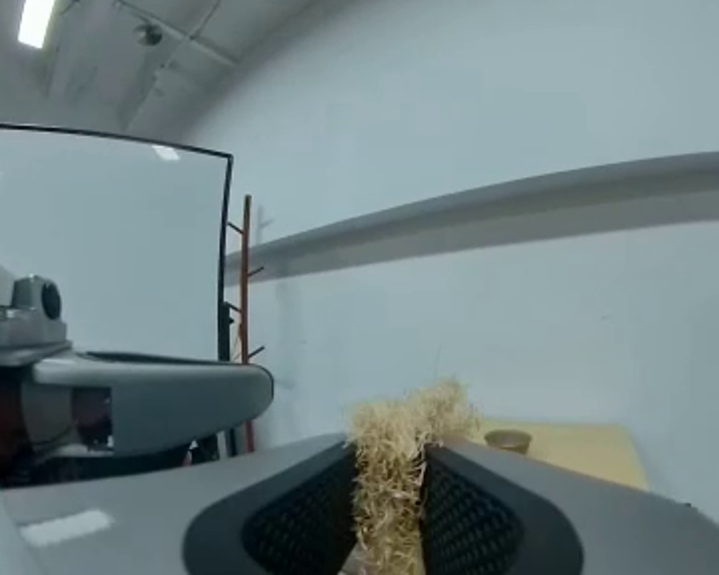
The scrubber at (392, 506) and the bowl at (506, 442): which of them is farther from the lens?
The bowl
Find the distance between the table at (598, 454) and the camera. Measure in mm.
508 mm
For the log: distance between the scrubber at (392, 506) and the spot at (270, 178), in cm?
158.7 cm
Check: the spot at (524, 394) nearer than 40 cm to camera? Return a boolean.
False
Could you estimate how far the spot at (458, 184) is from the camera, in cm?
87.6 cm
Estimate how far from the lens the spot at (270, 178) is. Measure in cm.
147.3 cm
